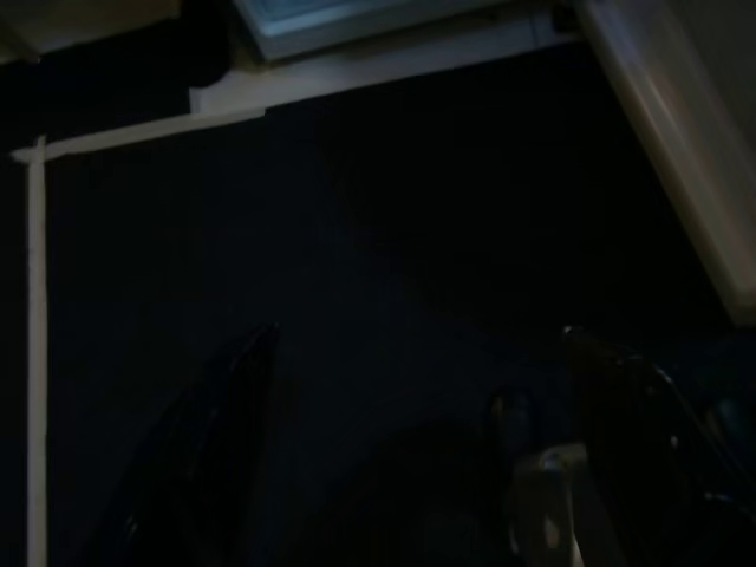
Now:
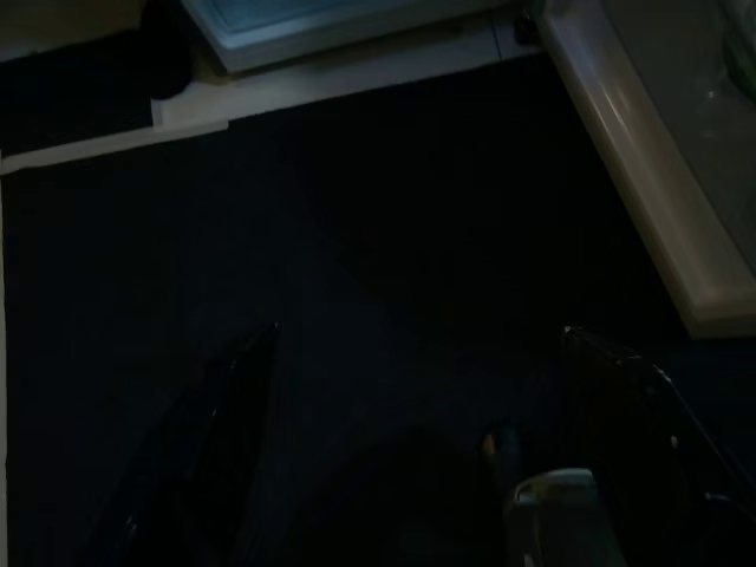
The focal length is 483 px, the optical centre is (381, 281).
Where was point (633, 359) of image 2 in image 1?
on the gripper
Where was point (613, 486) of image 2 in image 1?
on the gripper
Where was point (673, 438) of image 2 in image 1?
on the gripper
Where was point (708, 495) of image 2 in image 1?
on the gripper
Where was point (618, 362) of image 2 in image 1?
on the gripper
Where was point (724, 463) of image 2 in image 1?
on the gripper
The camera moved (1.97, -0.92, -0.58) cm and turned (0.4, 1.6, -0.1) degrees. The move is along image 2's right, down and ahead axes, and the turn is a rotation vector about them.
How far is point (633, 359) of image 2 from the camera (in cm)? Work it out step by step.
In image 1: it moves with the camera, so can't triangulate
Depth: about 7.9 cm
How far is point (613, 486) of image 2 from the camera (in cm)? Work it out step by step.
In image 1: it moves with the camera, so can't triangulate
Depth: about 8.3 cm
